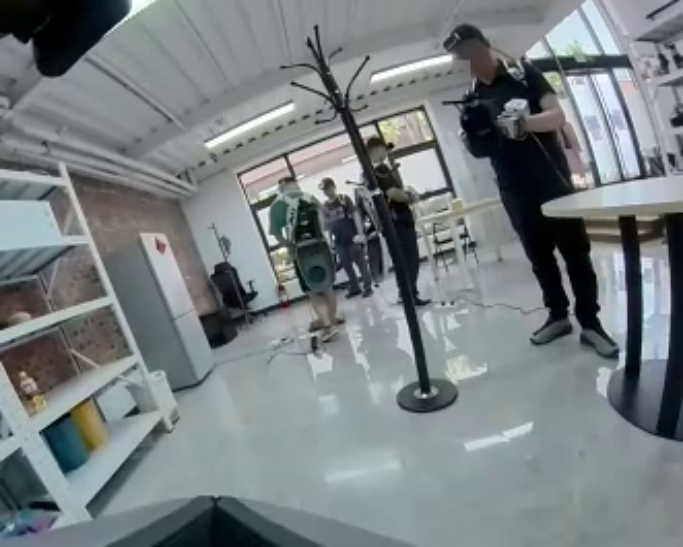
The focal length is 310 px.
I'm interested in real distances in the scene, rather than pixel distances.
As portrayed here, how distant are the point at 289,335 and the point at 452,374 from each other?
2.098 m

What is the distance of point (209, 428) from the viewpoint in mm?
1650

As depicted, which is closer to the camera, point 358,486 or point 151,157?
point 358,486

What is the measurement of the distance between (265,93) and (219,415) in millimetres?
3329

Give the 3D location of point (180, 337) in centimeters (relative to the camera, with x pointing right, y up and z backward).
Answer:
(-136.7, -51.7, -241.4)

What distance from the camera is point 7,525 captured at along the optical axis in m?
0.456

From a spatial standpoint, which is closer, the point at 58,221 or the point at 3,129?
the point at 3,129

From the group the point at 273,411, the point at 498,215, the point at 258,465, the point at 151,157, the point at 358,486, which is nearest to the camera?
the point at 358,486

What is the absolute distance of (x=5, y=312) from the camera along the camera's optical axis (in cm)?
117.5

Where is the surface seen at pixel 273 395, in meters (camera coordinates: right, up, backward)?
(-0.422, -0.803, -1.950)

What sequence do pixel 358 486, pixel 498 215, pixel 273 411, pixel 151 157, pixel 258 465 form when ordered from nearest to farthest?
pixel 358 486
pixel 258 465
pixel 273 411
pixel 151 157
pixel 498 215

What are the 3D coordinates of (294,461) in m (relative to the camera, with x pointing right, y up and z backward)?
(-0.163, -0.810, -1.204)

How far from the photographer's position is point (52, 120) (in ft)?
6.679

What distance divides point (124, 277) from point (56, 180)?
114.2 centimetres

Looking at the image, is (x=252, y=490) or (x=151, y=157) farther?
(x=151, y=157)

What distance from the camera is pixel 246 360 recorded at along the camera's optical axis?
9.575ft

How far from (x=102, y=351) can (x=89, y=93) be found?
2328 mm

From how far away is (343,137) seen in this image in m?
4.843

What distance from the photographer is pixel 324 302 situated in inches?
113.61

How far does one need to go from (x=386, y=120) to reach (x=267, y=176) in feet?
6.809

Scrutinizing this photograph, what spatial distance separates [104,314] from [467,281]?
137.49 inches

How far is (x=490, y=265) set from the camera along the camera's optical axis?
4064 mm

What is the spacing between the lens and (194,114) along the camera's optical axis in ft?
10.879
